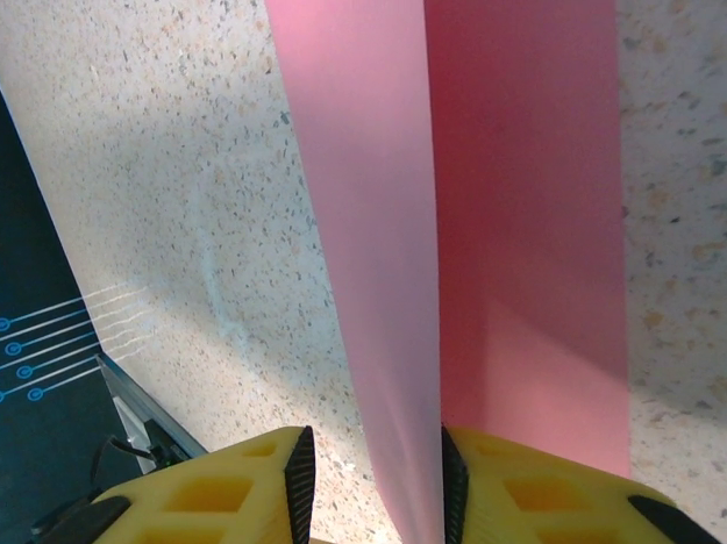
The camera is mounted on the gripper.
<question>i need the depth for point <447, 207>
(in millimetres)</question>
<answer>114 mm.</answer>
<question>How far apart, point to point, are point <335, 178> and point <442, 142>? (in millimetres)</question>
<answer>45 mm.</answer>
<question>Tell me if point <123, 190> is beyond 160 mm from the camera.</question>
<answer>Yes.</answer>
